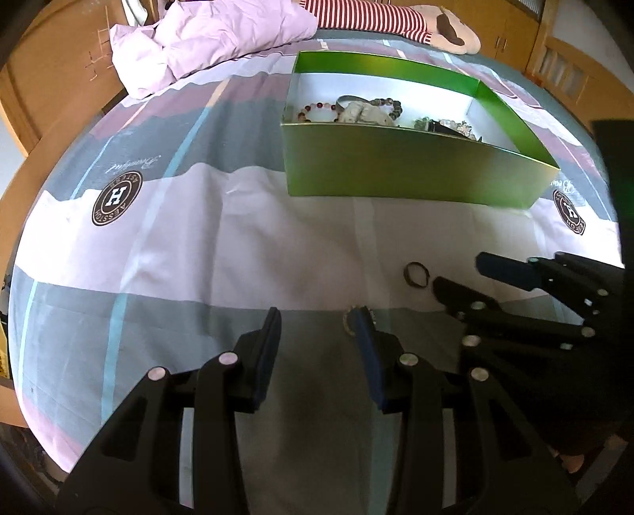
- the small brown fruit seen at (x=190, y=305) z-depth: not found
- distance from camera to the green box seen at (x=412, y=166): 16.8 cm
- the bed sheet seen at (x=190, y=246) distance from point (x=155, y=234): 4.6 cm
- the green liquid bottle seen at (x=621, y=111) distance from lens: green liquid bottle not visible
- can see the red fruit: no
